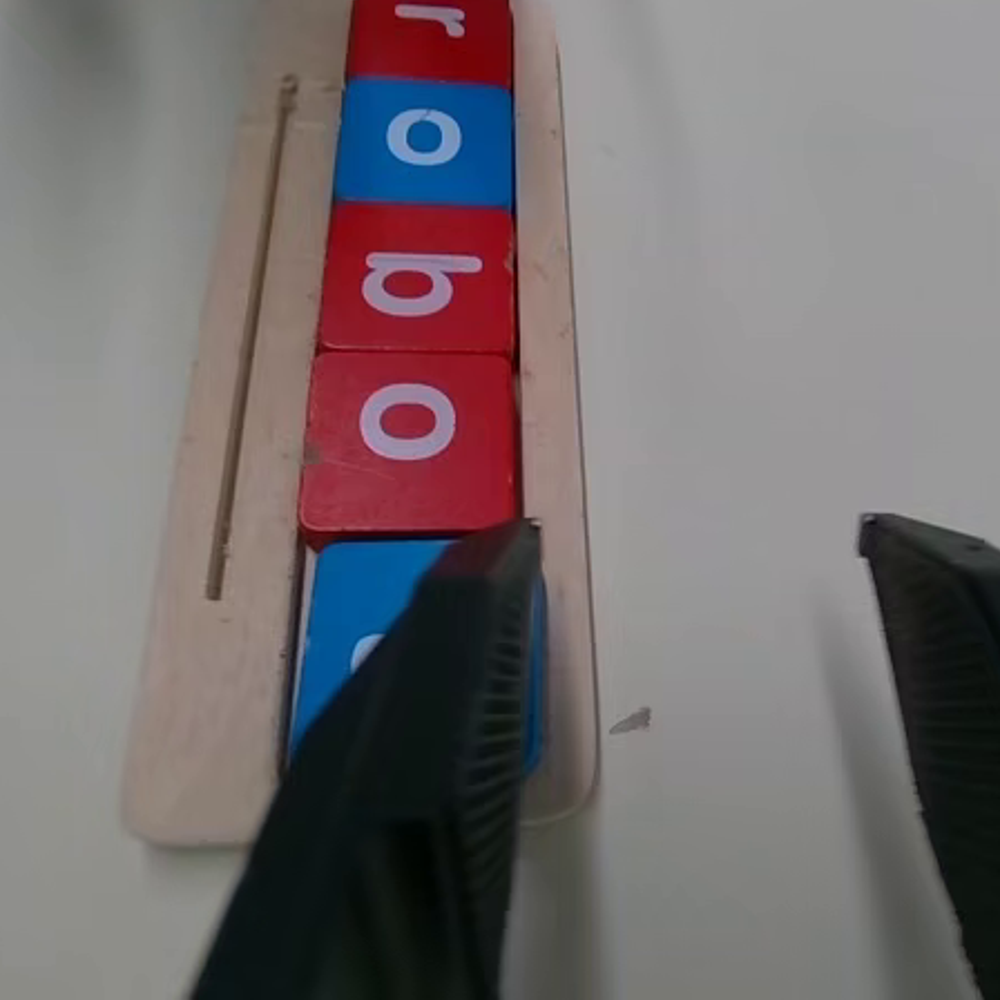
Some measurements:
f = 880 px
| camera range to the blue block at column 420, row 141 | 16.4 cm. |
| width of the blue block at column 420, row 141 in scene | 3.2 cm. |
